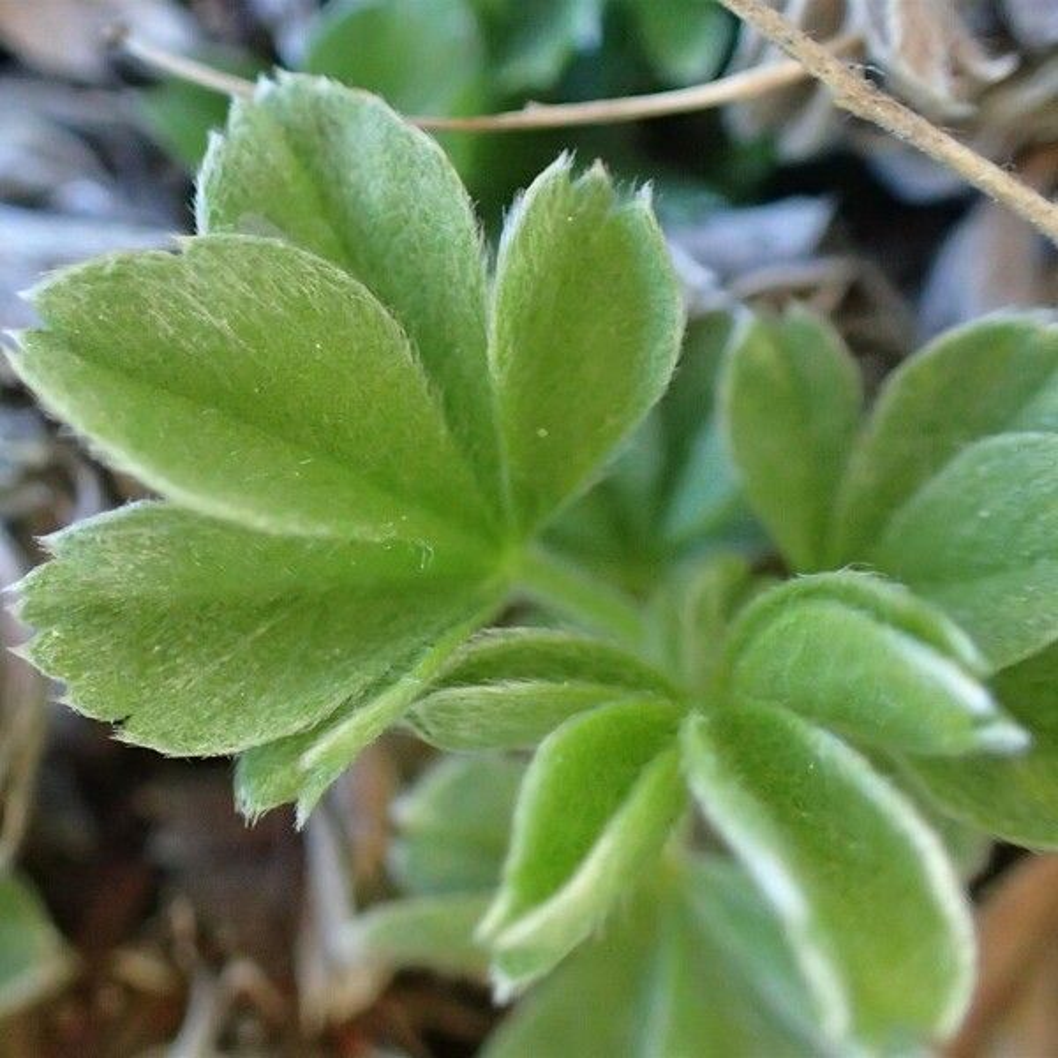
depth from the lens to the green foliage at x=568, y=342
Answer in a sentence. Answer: Its depth is about 7.0 centimeters.
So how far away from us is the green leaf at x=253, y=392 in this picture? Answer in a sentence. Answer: The green leaf at x=253, y=392 sits about 6.5 centimeters away.
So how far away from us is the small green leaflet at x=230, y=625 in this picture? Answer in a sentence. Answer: It's 6.7 centimeters away.
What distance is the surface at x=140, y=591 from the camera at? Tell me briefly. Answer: 6.5 centimeters, roughly.
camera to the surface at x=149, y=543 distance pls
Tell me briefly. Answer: Close to 6.5 centimeters.
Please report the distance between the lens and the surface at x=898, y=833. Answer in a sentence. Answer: That's 5.9 centimeters.
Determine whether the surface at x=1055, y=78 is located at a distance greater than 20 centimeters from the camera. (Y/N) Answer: N
